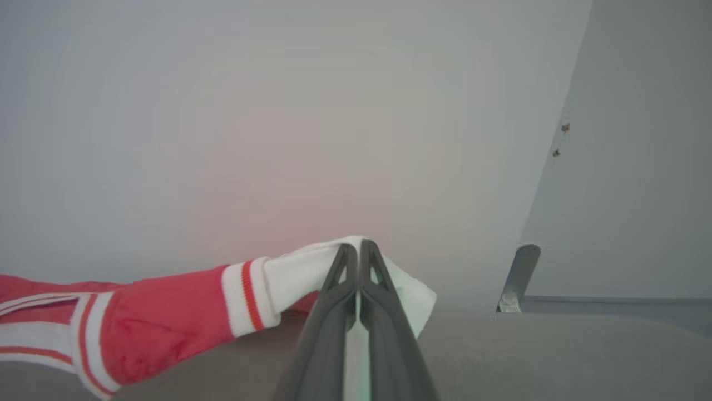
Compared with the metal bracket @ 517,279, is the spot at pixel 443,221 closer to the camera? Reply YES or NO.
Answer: YES
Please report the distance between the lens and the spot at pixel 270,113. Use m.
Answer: 0.34 metres
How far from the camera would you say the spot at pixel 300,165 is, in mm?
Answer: 379 millimetres
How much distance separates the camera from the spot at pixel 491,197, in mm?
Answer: 376 millimetres
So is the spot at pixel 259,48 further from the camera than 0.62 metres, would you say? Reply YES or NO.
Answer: NO
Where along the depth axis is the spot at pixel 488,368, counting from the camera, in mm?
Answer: 236 millimetres
